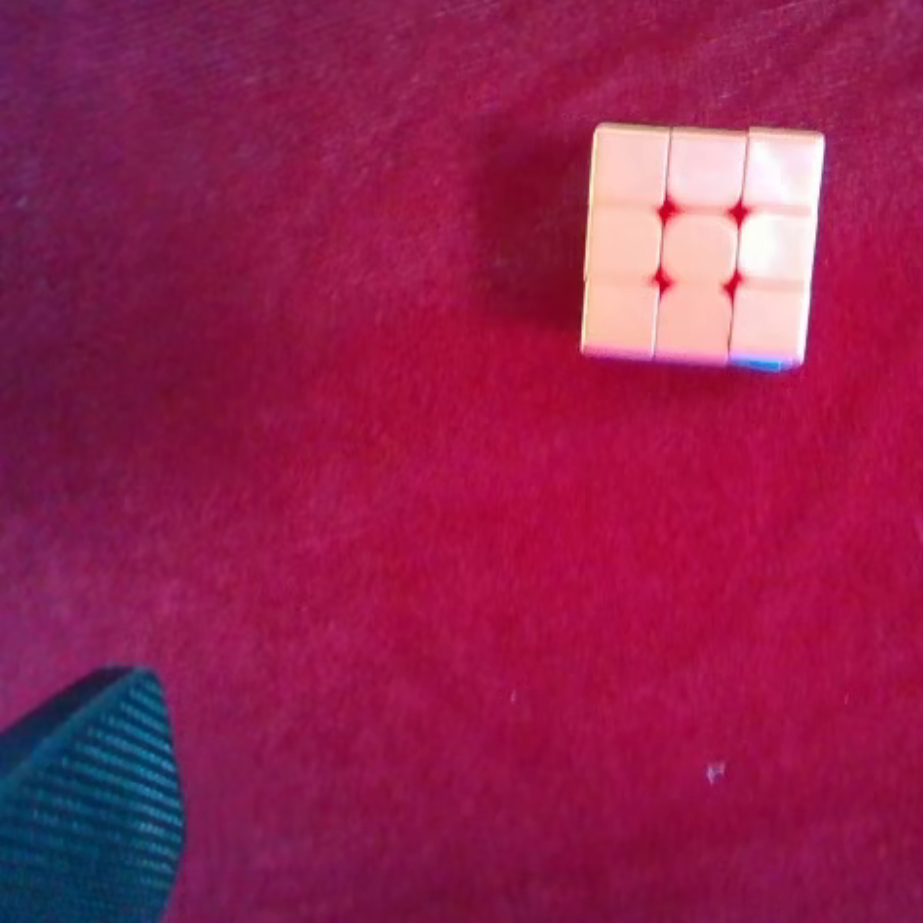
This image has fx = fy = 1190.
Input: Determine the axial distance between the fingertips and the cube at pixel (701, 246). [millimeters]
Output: 188 mm forward.
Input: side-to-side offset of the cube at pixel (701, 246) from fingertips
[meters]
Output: Best guess: 0.016 m right.
